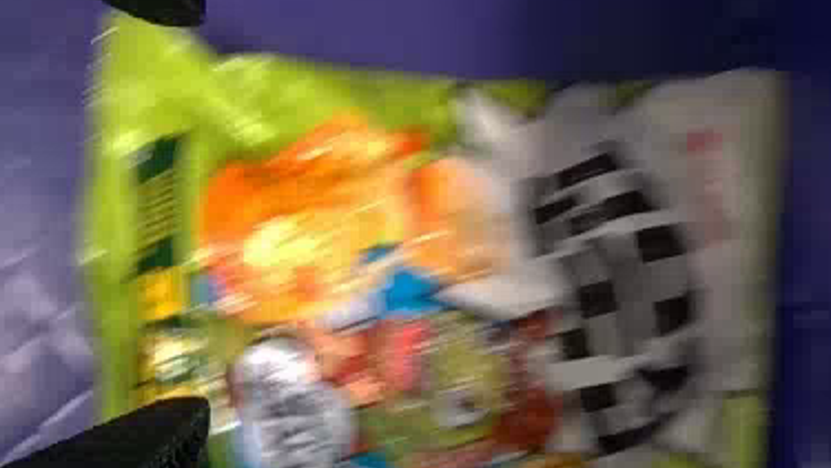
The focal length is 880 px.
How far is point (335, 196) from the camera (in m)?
0.291
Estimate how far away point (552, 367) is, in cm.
28.8
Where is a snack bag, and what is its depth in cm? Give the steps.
Pixel: (426, 285)
Endpoints: (84, 250), (771, 307)
Apparent span = sqrt((771 - 84)^2 + (307 - 250)^2) = 689 px
Real span ≈ 24.2 cm
Distance = focal length * real span / apparent span = 880 * 24.2 / 689 = 30.9 cm
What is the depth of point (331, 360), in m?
0.281
